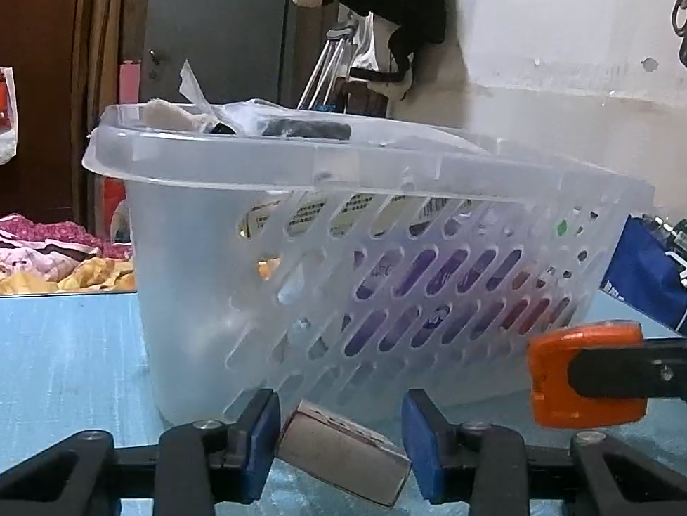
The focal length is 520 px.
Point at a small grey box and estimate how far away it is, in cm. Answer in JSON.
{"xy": [337, 451], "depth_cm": 13.7}
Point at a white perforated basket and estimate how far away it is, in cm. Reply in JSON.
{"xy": [352, 273], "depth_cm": 19.9}
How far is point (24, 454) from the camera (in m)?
0.184
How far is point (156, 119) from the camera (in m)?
0.289
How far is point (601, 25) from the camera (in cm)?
88.8
